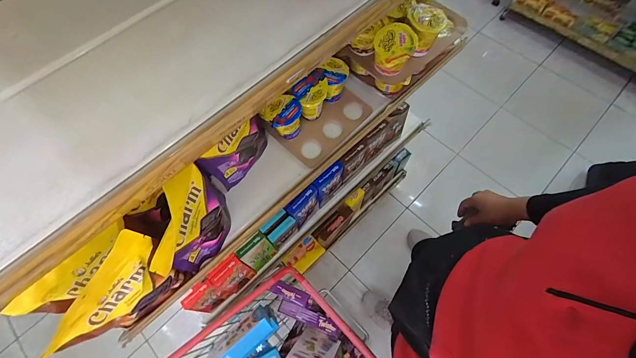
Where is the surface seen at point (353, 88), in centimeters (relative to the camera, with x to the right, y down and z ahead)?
(7.6, -19.4, 64.8)

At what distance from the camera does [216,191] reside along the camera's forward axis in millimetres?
516

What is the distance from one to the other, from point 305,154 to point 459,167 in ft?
3.65

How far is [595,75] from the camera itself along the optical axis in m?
1.62

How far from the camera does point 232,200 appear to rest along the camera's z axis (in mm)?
566

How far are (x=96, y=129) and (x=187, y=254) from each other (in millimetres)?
241

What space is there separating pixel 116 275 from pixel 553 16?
221.2cm

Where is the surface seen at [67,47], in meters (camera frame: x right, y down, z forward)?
(-0.353, -0.186, 0.420)

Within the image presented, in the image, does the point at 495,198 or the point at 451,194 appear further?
the point at 451,194

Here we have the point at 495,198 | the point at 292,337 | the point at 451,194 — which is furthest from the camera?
the point at 451,194

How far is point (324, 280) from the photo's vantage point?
4.005 ft

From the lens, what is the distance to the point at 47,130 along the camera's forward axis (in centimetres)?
29.6

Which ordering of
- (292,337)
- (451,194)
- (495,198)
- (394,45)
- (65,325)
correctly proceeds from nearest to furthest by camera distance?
1. (65,325)
2. (394,45)
3. (495,198)
4. (292,337)
5. (451,194)

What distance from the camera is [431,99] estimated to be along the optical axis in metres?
1.76

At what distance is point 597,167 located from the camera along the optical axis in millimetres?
1356

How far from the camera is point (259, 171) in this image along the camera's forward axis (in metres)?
0.58

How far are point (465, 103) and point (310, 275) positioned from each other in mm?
1341

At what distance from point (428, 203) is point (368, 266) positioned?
401mm

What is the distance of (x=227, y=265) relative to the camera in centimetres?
68.6

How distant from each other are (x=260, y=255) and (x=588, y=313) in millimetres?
660

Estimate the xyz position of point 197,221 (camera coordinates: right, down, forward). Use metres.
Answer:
(-0.180, 0.064, 0.448)

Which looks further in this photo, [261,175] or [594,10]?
[594,10]

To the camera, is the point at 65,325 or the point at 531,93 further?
the point at 531,93
